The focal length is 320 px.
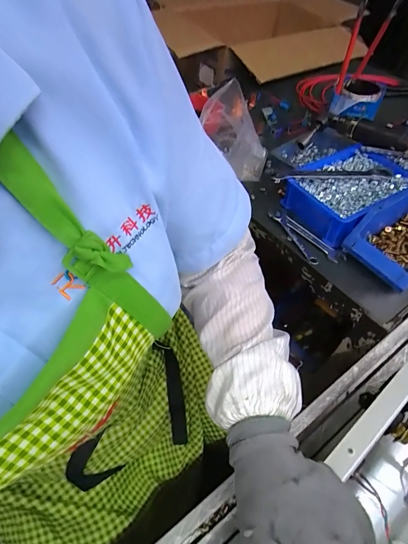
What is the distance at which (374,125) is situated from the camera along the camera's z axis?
57.8 centimetres

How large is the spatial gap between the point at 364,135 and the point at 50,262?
0.619 m

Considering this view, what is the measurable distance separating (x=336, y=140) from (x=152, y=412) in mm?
612

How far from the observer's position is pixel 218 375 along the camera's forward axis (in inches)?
11.40

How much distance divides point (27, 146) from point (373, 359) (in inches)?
17.62

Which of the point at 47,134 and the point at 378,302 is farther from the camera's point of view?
the point at 378,302

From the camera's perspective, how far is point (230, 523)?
1.062ft

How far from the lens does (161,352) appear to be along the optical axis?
0.487m

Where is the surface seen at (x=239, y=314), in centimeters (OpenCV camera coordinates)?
(3.5, 4.3, 31.8)

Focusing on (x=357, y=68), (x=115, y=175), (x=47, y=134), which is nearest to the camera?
(x=47, y=134)

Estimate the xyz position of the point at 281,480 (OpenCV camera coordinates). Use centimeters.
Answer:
(5.7, 15.2, 23.0)

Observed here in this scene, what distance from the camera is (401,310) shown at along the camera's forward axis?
1.452 feet

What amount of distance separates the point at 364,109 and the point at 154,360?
2.071ft

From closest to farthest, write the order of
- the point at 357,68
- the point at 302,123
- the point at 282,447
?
the point at 282,447
the point at 302,123
the point at 357,68

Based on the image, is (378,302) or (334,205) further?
(334,205)

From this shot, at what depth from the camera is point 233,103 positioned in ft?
2.117

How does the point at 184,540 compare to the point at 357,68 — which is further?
the point at 357,68

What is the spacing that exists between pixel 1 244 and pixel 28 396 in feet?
0.293

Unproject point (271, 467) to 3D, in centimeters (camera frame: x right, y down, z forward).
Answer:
(5.1, 14.9, 24.0)

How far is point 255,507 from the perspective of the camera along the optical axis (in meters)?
0.222

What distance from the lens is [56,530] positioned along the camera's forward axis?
40.9cm

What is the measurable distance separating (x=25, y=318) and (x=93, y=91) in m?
0.136

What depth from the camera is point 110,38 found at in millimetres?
175
